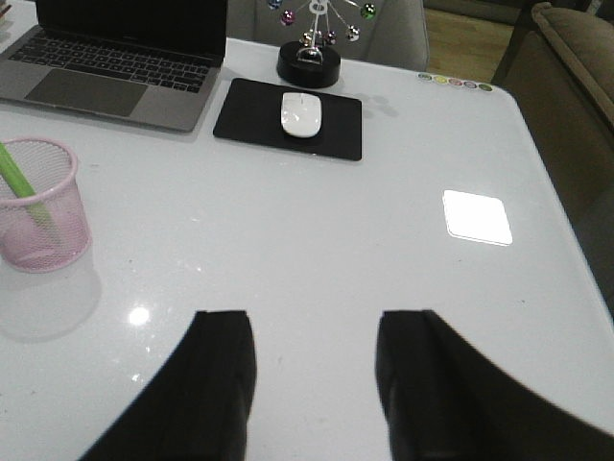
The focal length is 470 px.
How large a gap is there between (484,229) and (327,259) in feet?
0.707

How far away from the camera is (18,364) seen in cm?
39.3

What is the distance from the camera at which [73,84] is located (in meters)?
0.659

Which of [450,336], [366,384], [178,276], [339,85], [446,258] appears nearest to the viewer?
[450,336]

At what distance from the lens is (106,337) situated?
0.420m

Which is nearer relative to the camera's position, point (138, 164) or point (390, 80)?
point (138, 164)

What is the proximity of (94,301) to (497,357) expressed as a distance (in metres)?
0.390

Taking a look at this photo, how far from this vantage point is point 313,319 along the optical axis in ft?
1.524

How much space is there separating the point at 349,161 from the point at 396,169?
0.217 ft

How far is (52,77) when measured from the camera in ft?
2.174

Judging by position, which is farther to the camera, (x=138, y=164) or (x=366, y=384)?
(x=138, y=164)

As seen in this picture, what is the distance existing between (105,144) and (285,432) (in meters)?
0.412

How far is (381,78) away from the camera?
2.705ft

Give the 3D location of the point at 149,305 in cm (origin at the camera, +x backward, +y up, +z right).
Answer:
(-44.8, -8.2, -14.6)

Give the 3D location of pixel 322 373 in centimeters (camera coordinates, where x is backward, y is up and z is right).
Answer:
(-42.7, -13.9, 1.7)

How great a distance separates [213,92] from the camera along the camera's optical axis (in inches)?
28.22

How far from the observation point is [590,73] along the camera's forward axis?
1.217 meters

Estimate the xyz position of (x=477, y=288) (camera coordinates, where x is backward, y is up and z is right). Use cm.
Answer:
(-52.4, -7.6, 19.1)

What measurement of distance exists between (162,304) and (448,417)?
408 millimetres

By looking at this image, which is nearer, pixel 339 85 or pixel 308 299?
pixel 308 299

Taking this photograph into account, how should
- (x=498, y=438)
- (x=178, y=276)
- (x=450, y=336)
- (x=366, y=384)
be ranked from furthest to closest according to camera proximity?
(x=178, y=276)
(x=366, y=384)
(x=450, y=336)
(x=498, y=438)

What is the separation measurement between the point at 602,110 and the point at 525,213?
0.691 meters

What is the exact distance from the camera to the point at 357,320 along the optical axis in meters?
0.471
